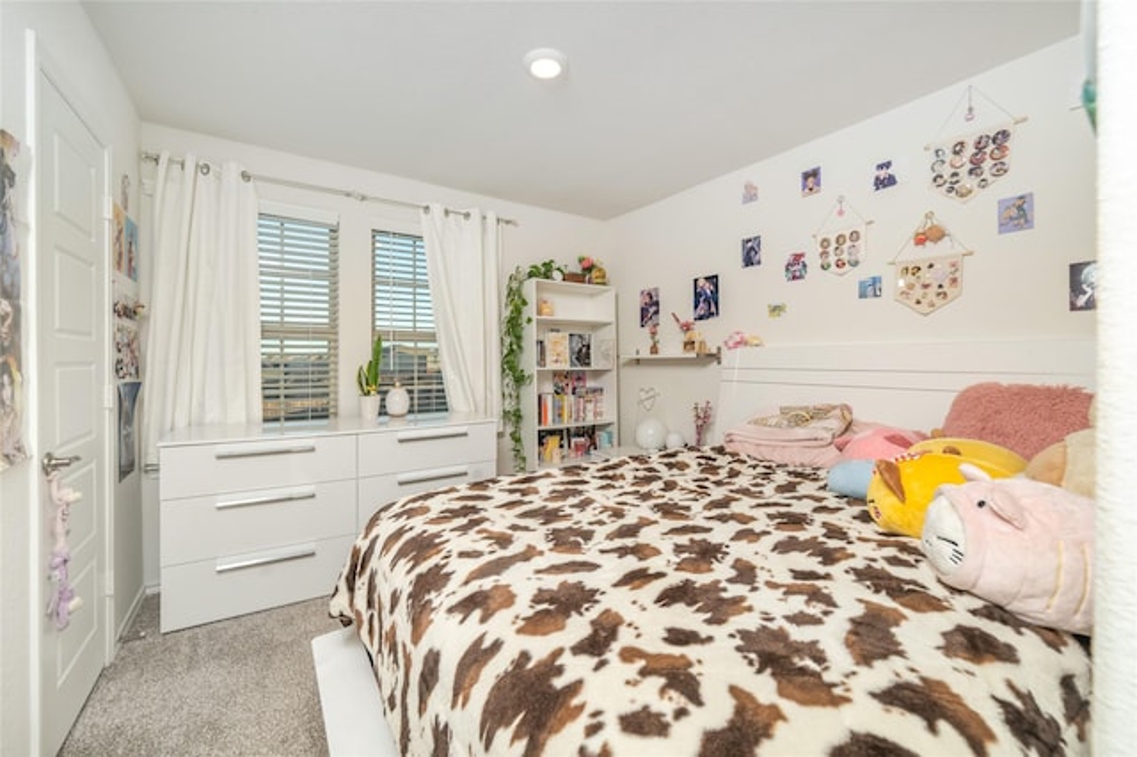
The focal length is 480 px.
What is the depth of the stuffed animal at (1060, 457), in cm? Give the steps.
Edges: (1094, 397), (1094, 497)
Real size: about 24.6 cm
Apparent size = 497 - 397 = 100 px
Distance from the camera = focal length * real size / apparent size = 480 * 24.6 / 100 = 118.1 cm
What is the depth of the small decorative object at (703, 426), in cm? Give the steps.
Edges: (701, 402), (702, 446)
Real size: about 30.0 cm
Apparent size = sqrt((702 - 701)^2 + (446 - 402)^2) = 44 px
Distance from the camera = focal length * real size / apparent size = 480 * 30.0 / 44 = 327.3 cm
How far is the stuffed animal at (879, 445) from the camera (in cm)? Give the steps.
Edges: (837, 447), (923, 436)
Real size: about 32.9 cm
Apparent size = sqrt((923 - 837)^2 + (447 - 436)^2) = 87 px
Distance from the camera = focal length * real size / apparent size = 480 * 32.9 / 87 = 181.5 cm
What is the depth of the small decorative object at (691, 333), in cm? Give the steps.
Edges: (673, 312), (686, 354)
Real size: about 30.1 cm
Apparent size = sqrt((686 - 673)^2 + (354 - 312)^2) = 44 px
Distance from the camera = focal length * real size / apparent size = 480 * 30.1 / 44 = 328.4 cm
